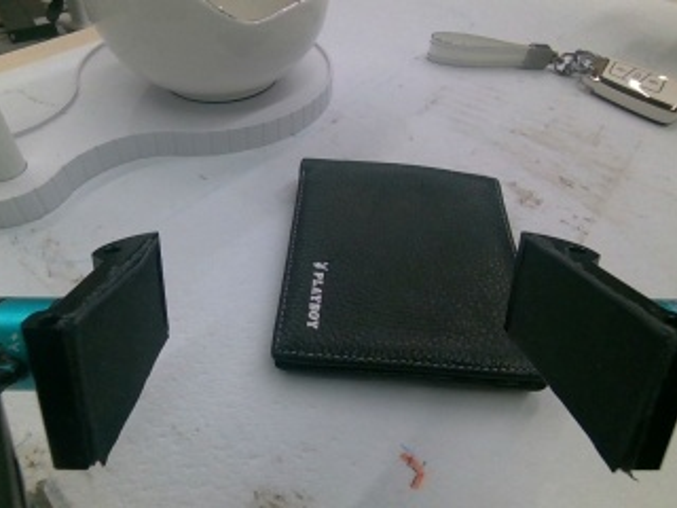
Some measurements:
Operator: Straight-line distance, the spot at pixel x=252, y=413 to the wallet at x=398, y=276?
[A] 12.2 centimetres [B] 7.9 centimetres
Robot: B
Operator: Please give distance of the spot at pixel x=426, y=473 from the spot at pixel x=532, y=28.
[A] 43.0 centimetres [B] 25.4 centimetres
Robot: A
Operator: How far from the camera would you say the wallet at x=398, y=276 is?
[A] 19.2 centimetres [B] 36.0 centimetres [C] 67.6 centimetres [D] 10.2 centimetres
Robot: A
Operator: What's the distance from my viewpoint to the spot at pixel x=360, y=265?
[A] 33.9 centimetres [B] 19.3 centimetres
Robot: B
Operator: Tell me which of the spot at pixel x=229, y=396 and the spot at pixel x=532, y=28 is more distant from the lens.
[A] the spot at pixel x=229, y=396 [B] the spot at pixel x=532, y=28
Robot: B
Operator: Who's closer to the camera, the spot at pixel x=248, y=83 or the spot at pixel x=252, y=413?
[A] the spot at pixel x=248, y=83 [B] the spot at pixel x=252, y=413
Robot: B
Operator: distance from the spot at pixel x=248, y=83 to the spot at pixel x=229, y=396?
[A] 17.6 centimetres [B] 171.5 centimetres [C] 37.5 centimetres [D] 80.2 centimetres
Robot: A
